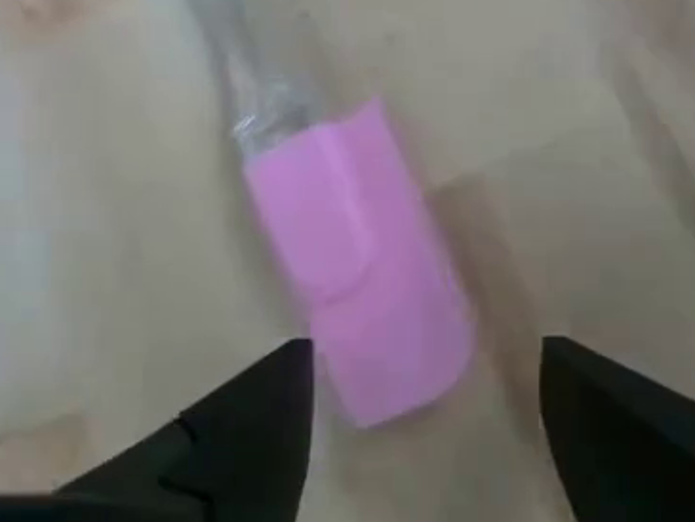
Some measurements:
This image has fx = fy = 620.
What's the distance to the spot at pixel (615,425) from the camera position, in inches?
3.1 inches
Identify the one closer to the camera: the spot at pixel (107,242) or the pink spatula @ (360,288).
The pink spatula @ (360,288)
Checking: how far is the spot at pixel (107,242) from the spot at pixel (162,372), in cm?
3.4 centimetres
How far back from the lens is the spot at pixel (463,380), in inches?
4.8 inches
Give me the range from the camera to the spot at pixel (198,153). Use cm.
14.8 centimetres
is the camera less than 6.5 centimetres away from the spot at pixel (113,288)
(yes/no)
No
